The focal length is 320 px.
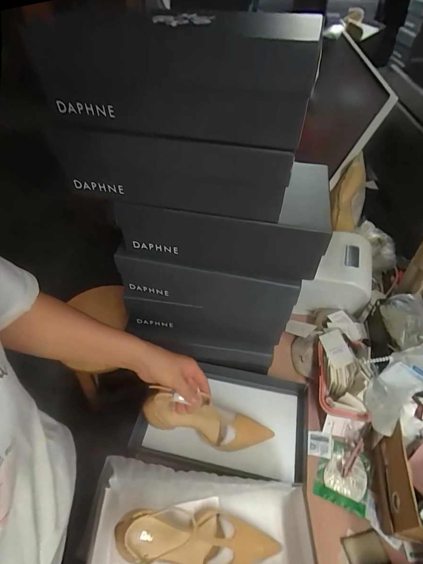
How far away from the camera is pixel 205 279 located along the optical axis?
50.4 centimetres

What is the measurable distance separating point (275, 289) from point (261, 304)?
48 millimetres

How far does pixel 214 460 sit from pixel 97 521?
0.664 ft

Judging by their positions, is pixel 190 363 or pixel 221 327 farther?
pixel 221 327

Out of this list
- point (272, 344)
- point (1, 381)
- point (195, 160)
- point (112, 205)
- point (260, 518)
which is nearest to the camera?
point (1, 381)

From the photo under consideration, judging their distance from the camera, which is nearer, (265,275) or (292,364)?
(265,275)

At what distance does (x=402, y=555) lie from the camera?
0.48 m

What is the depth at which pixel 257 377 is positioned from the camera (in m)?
0.65

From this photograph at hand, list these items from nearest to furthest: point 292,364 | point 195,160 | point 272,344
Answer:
1. point 195,160
2. point 272,344
3. point 292,364

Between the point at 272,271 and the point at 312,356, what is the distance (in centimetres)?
29.5

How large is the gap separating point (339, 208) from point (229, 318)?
42.8cm

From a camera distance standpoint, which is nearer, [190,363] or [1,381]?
[1,381]

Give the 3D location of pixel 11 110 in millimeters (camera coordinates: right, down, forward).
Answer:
(-241, -207, 382)

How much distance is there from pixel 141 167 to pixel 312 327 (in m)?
0.51

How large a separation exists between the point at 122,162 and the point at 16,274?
18.4cm

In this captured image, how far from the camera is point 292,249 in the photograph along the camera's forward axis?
0.44 metres

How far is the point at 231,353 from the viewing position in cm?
62.3

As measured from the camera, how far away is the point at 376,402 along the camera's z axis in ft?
1.69

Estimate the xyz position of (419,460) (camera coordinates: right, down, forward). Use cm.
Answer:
(31.6, 27.1, 48.3)

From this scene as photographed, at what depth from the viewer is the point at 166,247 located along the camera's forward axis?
0.48 meters

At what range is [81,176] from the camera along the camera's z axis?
1.385 ft

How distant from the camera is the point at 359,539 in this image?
48.8 cm

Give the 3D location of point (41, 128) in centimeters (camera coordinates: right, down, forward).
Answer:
(-20.7, -18.8, 38.8)
